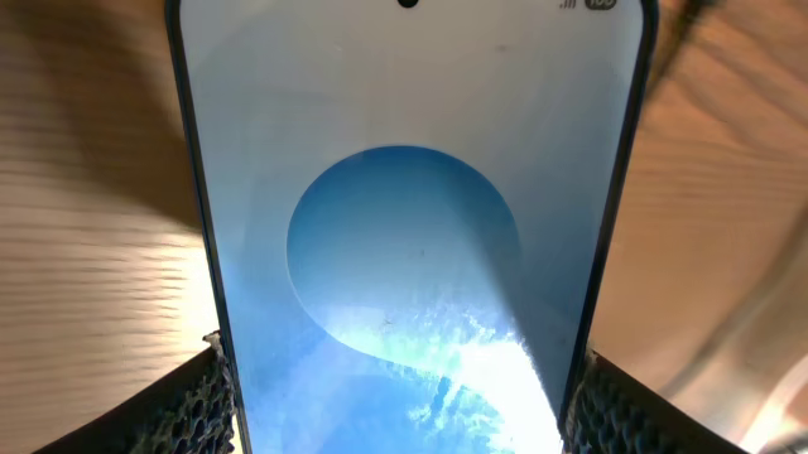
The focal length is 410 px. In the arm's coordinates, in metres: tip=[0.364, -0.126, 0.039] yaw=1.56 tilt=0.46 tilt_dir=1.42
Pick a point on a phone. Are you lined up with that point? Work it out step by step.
Phone: at (410, 126)
Going straight down, the gripper lands at: (402, 372)
Offset right in the picture ≈ 0.003 m
Offset up in the picture ≈ 0.056 m
Picture right, in the arm's axes = (cos(yaw), sin(yaw)) = (cos(1.56), sin(1.56)) = (0.011, 1.000)
Picture up, in the arm's axes = (-sin(yaw), cos(yaw)) = (-1.000, 0.011)
Move = offset right * picture right + offset up * picture up = 0.003 * (0.011, 1.000) + 0.056 * (-1.000, 0.011) = (-0.056, 0.004) m
Goal = tip + move = (0.364, -0.126) + (-0.056, 0.004) = (0.308, -0.122) m
Length of the move = sqrt((-0.056)^2 + 0.004^2) = 0.056 m
Lined up (within 0.02 m)? 0.056 >= 0.02, so no
